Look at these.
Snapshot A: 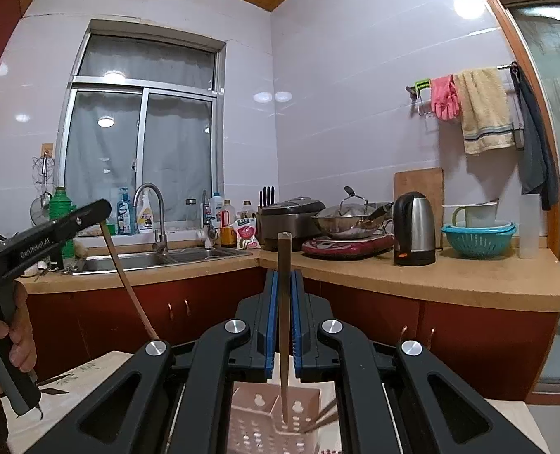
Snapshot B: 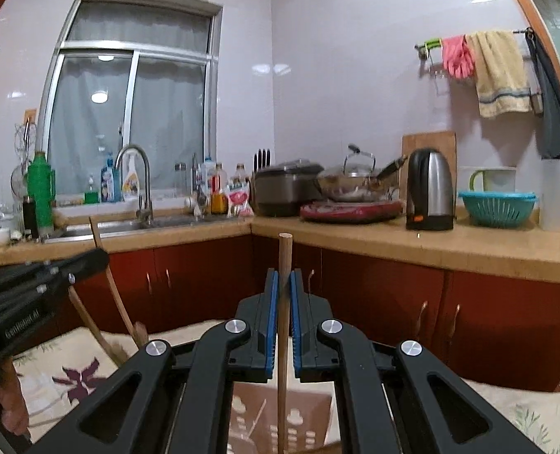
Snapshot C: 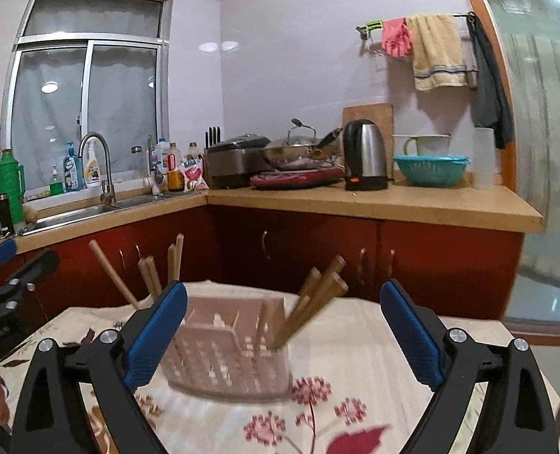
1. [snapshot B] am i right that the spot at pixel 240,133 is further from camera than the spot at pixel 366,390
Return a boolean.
true
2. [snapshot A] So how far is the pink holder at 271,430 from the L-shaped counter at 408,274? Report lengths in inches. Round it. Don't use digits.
twenty-two inches
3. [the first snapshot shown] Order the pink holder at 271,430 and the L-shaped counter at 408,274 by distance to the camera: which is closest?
the pink holder
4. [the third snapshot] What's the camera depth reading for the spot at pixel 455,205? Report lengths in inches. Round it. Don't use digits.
nineteen inches
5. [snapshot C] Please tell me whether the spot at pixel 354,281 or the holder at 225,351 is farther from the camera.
the spot at pixel 354,281
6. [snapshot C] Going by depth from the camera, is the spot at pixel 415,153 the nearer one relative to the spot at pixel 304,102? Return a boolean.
true
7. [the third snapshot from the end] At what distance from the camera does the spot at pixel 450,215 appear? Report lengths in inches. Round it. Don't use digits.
thirty-one inches
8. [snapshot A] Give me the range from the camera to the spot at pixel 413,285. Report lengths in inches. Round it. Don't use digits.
twenty-two inches
